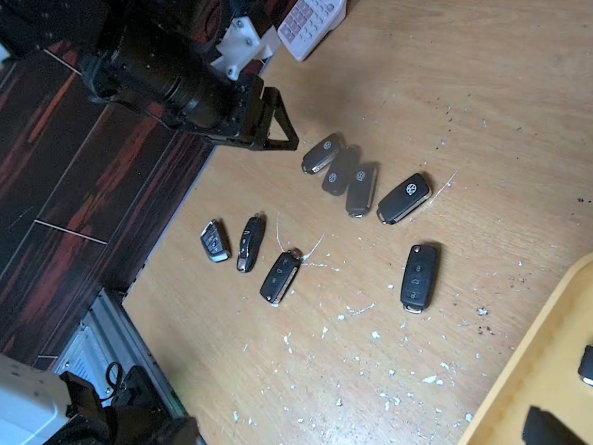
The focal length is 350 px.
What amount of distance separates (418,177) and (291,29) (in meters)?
0.43

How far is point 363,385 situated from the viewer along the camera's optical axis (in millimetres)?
364

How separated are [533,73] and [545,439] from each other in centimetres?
42.3

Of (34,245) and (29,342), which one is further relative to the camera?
(29,342)

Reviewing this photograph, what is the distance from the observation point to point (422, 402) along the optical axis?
1.052 feet

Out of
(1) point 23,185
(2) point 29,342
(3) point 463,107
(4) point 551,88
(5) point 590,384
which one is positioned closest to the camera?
(5) point 590,384

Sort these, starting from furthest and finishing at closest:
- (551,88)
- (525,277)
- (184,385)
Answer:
(184,385) → (551,88) → (525,277)

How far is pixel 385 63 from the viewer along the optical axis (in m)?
0.52

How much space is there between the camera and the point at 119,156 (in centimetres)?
68.2

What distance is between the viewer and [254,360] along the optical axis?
466mm

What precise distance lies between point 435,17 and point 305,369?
493 mm

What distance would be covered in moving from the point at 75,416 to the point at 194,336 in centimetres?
16.4

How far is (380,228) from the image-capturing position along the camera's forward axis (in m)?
0.42

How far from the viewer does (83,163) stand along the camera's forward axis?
65.2 cm

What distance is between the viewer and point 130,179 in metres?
0.70

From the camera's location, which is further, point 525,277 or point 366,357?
point 366,357

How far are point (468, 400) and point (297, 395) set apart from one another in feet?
0.65

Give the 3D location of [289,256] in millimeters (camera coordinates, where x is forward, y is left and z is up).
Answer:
(477, 5, -43)

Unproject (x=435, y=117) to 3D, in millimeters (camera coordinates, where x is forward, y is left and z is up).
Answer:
(430, -183, 127)

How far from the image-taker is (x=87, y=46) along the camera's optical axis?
28.4 cm

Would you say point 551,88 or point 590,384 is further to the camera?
point 551,88

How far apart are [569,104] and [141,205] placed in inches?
28.10

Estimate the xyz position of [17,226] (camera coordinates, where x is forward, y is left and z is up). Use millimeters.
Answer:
(632, 432, -9)
